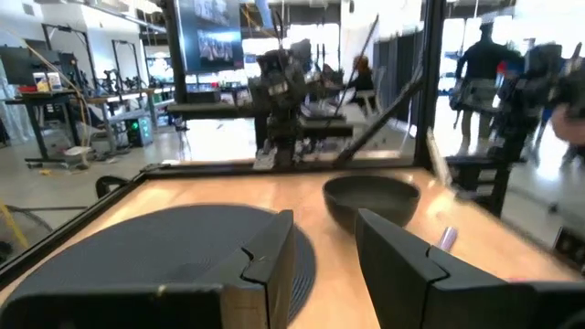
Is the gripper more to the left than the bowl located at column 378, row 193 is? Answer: Yes.
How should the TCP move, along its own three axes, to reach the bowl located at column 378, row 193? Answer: Right by 13.3 centimetres / down by 16.0 centimetres / forward by 36.8 centimetres.
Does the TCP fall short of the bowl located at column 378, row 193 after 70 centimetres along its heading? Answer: No.
